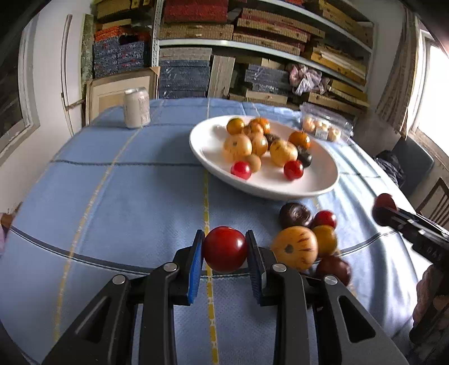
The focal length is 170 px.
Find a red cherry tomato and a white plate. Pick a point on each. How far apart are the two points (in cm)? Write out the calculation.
Red cherry tomato: at (293, 170), depth: about 23.4 cm
White plate: at (212, 134), depth: about 31.5 cm
Offset across the image: about 14.4 cm
Depth offset = 31.5 - 23.4 = 8.1 cm
Straight-line distance = sqrt(offset across the image^2 + depth offset^2) = sqrt(14.4^2 + 8.1^2) = 16.5 cm
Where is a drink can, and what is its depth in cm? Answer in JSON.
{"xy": [136, 100], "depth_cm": 30.0}
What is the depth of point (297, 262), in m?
0.131
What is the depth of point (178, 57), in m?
0.955
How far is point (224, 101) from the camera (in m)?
0.554
